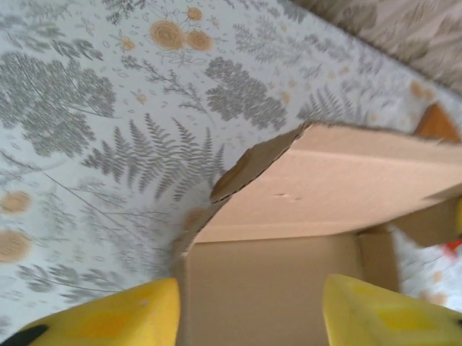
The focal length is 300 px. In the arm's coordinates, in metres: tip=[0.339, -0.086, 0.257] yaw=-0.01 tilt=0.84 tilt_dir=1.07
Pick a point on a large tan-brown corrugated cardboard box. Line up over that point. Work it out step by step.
Large tan-brown corrugated cardboard box: pixel (253, 274)
Spot straight below the gripper: (142, 273)
Offset right in the picture ≈ 0.127 m
Offset up in the picture ≈ -0.004 m
Picture right, in the arm's axes = (cos(yaw), sin(yaw)) = (cos(-0.01), sin(-0.01)) = (1.000, -0.010)
Picture up, in the arm's axes = (-sin(yaw), cos(yaw)) = (0.010, 1.000)
Move = offset right × picture right + offset up × picture up = 0.127 × (1.000, -0.010) + (-0.004) × (0.010, 1.000) = (0.127, -0.005) m
New position = tip + move = (0.339, -0.086) + (0.127, -0.005) = (0.466, -0.091) m
Distance to move = √(0.127² + (-0.005)²) = 0.127 m
Lined up to begin with (within 0.02 m)? 0.127 ≥ 0.02, so no
